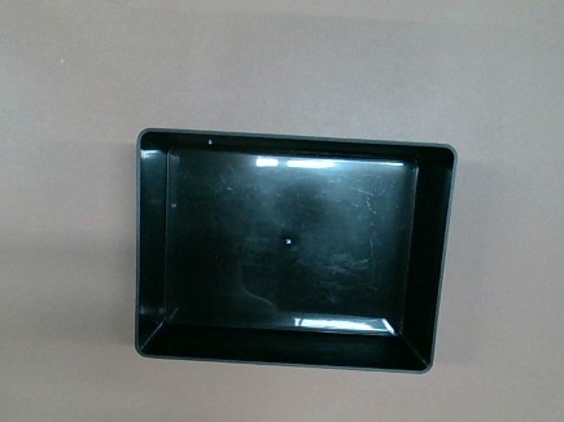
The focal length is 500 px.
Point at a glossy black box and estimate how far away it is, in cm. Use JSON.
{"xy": [292, 249], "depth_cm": 61.5}
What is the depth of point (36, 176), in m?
0.61
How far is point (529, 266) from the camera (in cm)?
60.8
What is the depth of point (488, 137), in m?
0.58
